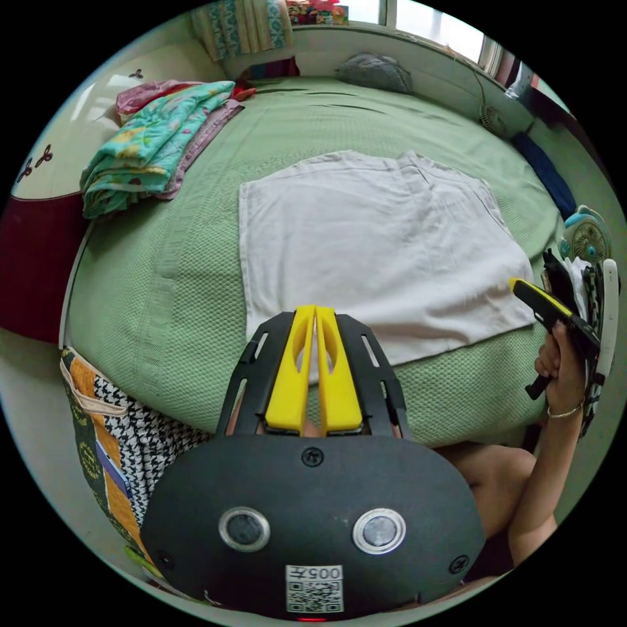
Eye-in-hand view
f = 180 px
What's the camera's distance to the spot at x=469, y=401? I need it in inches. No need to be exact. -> 9
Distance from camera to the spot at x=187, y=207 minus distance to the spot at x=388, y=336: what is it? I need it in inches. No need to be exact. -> 2
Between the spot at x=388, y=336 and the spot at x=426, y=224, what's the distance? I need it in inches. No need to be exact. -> 9
